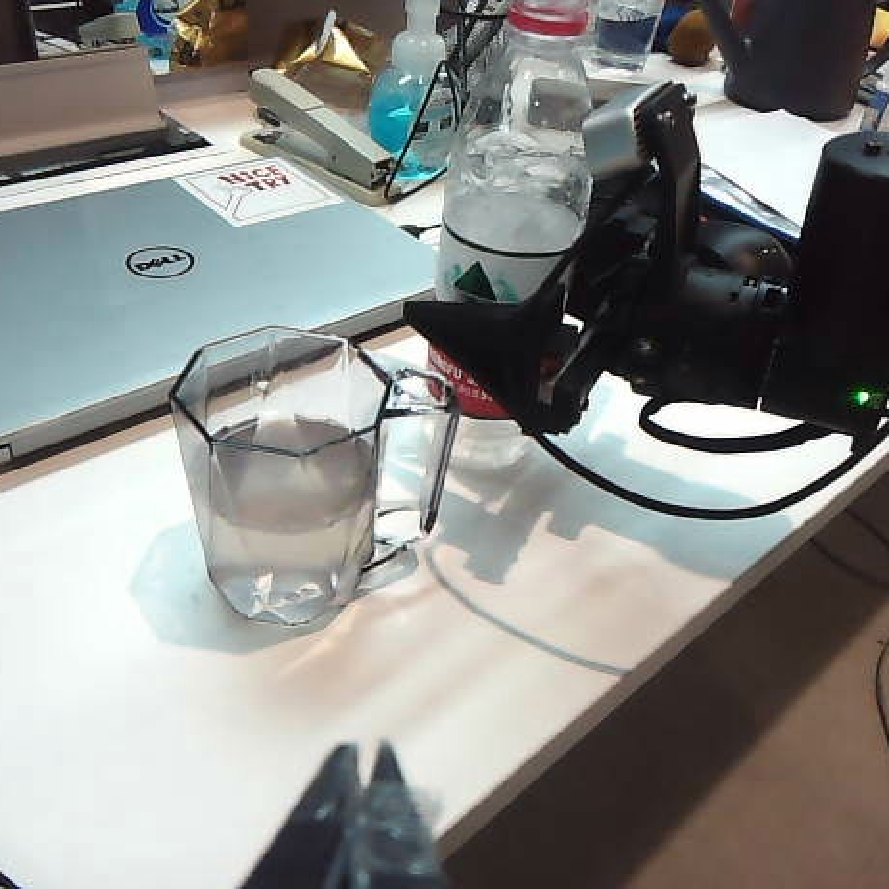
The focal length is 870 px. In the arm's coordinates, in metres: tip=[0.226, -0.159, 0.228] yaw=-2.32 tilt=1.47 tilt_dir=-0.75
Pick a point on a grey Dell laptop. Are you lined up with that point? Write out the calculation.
Grey Dell laptop: pixel (33, 327)
Spot straight below the gripper: below the image
Gap right in the image ≈ -0.211 m
Gap up in the image ≈ 0.359 m
Image right, in the arm's axes = (cos(yaw), sin(yaw)) = (cos(-2.32), sin(-2.32)) = (-0.681, -0.732)
Image up, in the arm's axes = (-sin(yaw), cos(yaw)) = (0.732, -0.681)
Move = gap right × image right + gap up × image up = -0.211 × (-0.681, -0.732) + 0.359 × (0.732, -0.681) = (0.406, -0.090) m
Target = tip + move = (0.226, -0.159) + (0.406, -0.090) = (0.632, -0.249) m
Length of the move = √(0.406² + (-0.090)²) = 0.416 m
Lined up (within 0.02 m)? 0.416 ≥ 0.02, so no
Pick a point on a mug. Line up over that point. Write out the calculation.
Mug: pixel (306, 475)
Spot straight below the gripper: below the image
Gap right in the image ≈ -0.037 m
Gap up in the image ≈ 0.182 m
Image right, in the arm's axes = (cos(yaw), sin(yaw)) = (cos(-2.32), sin(-2.32)) = (-0.681, -0.732)
Image up, in the arm's axes = (-sin(yaw), cos(yaw)) = (0.732, -0.681)
Move = gap right × image right + gap up × image up = -0.037 × (-0.681, -0.732) + 0.182 × (0.732, -0.681) = (0.158, -0.097) m
Target = tip + move = (0.226, -0.159) + (0.158, -0.097) = (0.384, -0.256) m
Length of the move = √(0.158² + (-0.097)²) = 0.185 m
Lined up before moving (within 0.02 m)? 0.185 ≥ 0.02, so no
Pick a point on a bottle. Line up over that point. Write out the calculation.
Bottle: pixel (519, 173)
Spot straight below the gripper: below the image
Gap right in the image ≈ 0.036 m
Gap up in the image ≈ 0.297 m
Image right, in the arm's axes = (cos(yaw), sin(yaw)) = (cos(-2.32), sin(-2.32)) = (-0.681, -0.732)
Image up, in the arm's axes = (-sin(yaw), cos(yaw)) = (0.732, -0.681)
Move = gap right × image right + gap up × image up = 0.036 × (-0.681, -0.732) + 0.297 × (0.732, -0.681) = (0.193, -0.229) m
Target = tip + move = (0.226, -0.159) + (0.193, -0.229) = (0.419, -0.388) m
Length of the move = √(0.193² + (-0.229)²) = 0.299 m
Lined up before moving (within 0.02 m)? 0.299 ≥ 0.02, so no
